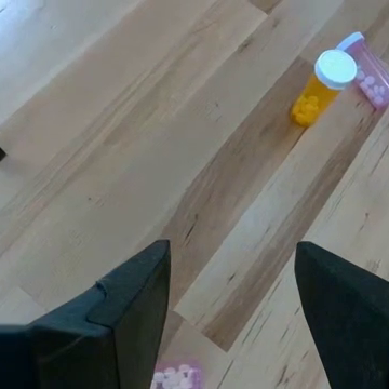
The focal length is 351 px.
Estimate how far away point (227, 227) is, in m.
0.253
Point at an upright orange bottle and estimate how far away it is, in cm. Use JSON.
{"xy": [319, 88], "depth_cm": 24.1}
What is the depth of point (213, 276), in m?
0.241
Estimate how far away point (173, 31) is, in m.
0.300
